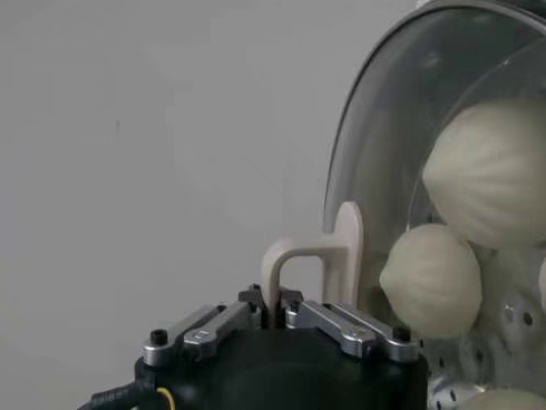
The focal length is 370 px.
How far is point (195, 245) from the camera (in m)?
0.48
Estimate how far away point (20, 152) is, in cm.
46.3
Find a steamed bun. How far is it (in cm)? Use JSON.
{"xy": [503, 173], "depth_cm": 16.8}
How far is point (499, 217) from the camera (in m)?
0.17
